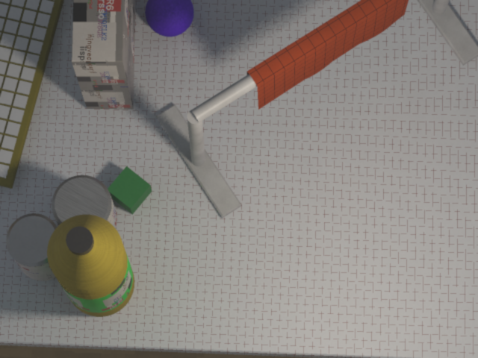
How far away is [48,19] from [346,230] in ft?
1.573

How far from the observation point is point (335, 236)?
7.299 ft

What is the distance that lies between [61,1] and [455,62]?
525 mm

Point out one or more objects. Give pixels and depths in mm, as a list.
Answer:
- bottle (91, 265): 1943 mm
- block (129, 190): 2196 mm

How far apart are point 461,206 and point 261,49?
13.16 inches

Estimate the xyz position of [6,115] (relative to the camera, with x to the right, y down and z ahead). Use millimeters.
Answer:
(-302, -82, 2240)

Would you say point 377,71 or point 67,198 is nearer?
point 67,198

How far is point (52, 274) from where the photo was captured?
2.182m

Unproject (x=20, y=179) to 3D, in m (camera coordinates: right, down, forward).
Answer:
(-0.283, 0.000, 2.239)

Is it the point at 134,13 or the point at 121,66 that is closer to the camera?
the point at 121,66

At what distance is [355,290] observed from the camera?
2.210 meters

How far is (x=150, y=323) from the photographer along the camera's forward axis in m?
2.200

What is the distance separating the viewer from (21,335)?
219.6cm

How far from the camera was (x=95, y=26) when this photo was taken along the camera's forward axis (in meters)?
2.050

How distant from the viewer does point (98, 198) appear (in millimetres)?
2122

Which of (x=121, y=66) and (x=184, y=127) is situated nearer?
(x=121, y=66)

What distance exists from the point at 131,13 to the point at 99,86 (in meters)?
0.113

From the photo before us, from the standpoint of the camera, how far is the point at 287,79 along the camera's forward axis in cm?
206.2
